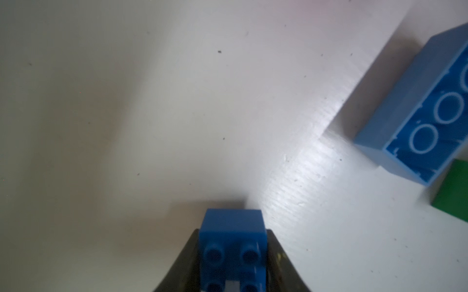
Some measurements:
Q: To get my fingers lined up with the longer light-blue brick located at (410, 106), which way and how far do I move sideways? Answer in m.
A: Something like 0.080 m right.
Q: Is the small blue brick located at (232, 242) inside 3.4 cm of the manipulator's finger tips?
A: yes
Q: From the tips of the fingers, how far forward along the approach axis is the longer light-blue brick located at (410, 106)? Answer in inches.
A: Estimated 0.4 in.
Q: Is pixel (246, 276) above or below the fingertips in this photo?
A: Pixel (246, 276) appears below the fingertips in the photo.
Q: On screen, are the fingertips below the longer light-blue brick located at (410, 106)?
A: Yes.
